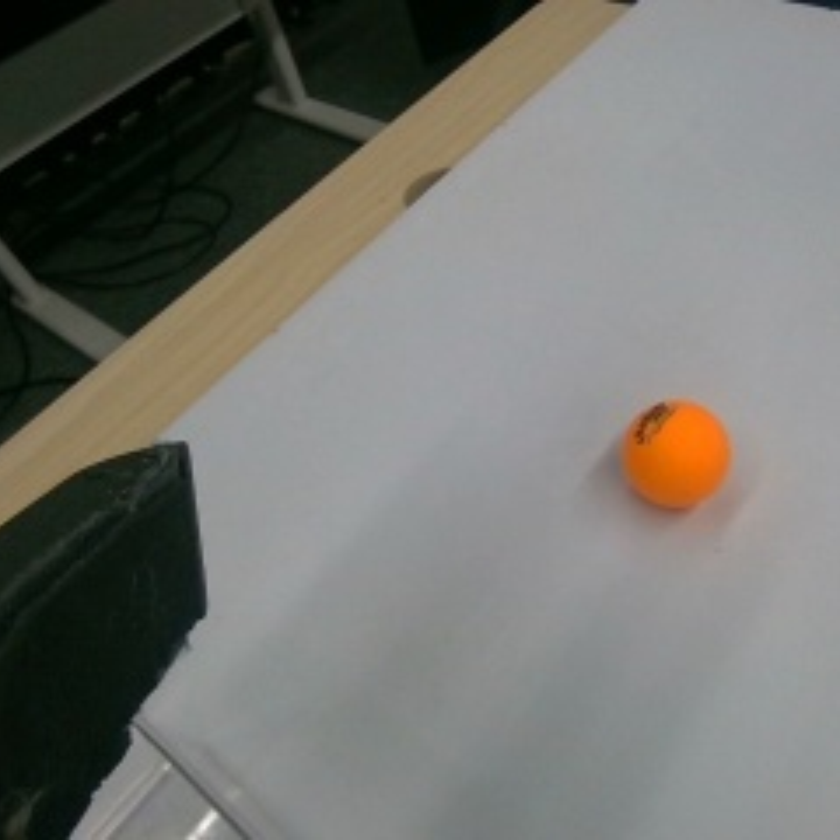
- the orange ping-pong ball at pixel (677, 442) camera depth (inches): 11
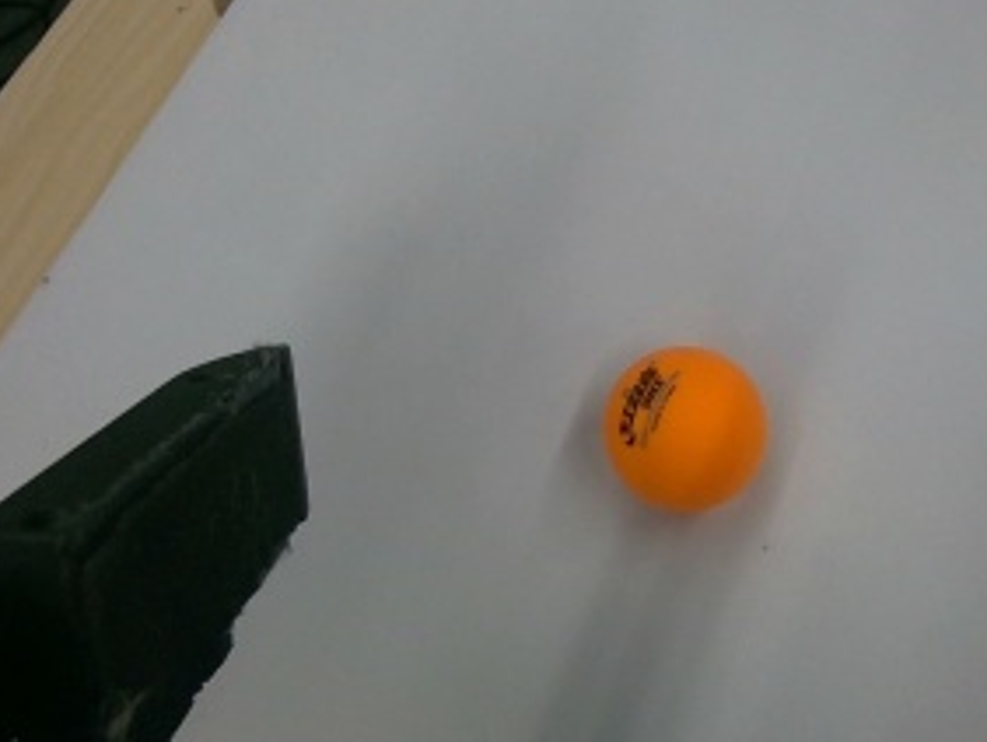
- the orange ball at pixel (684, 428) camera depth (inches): 7
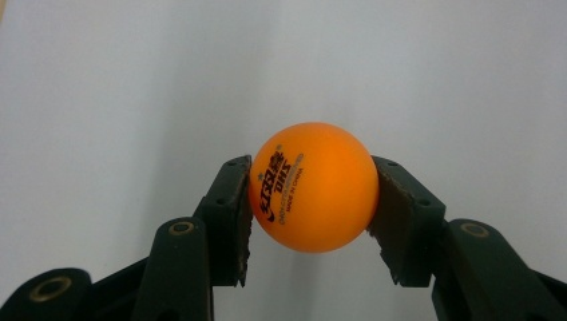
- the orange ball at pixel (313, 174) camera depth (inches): 3
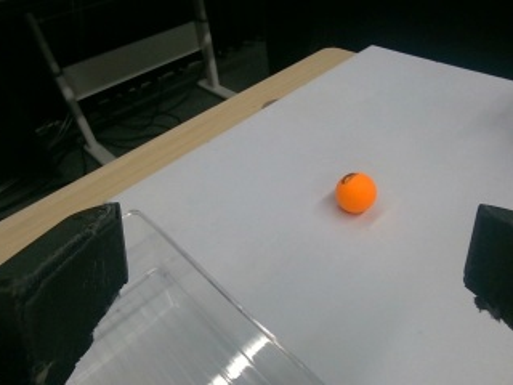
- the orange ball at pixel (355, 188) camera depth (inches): 13
